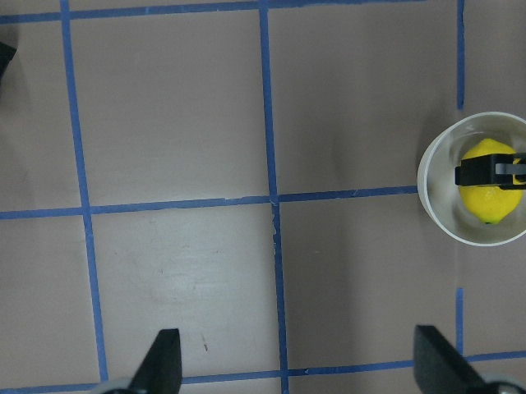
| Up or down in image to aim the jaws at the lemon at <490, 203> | Up |
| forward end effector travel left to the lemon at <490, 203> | 0.278 m |
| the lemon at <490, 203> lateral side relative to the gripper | Right |
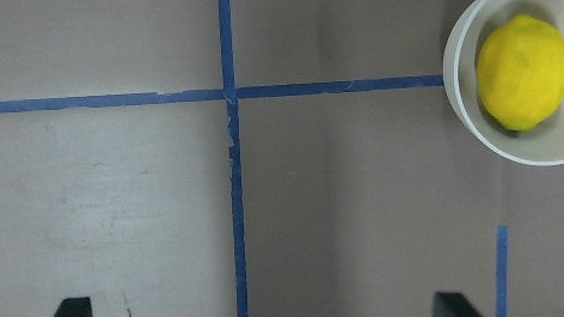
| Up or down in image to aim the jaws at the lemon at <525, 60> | Up |
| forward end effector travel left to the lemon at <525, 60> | 0.275 m |
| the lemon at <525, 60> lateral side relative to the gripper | Right |
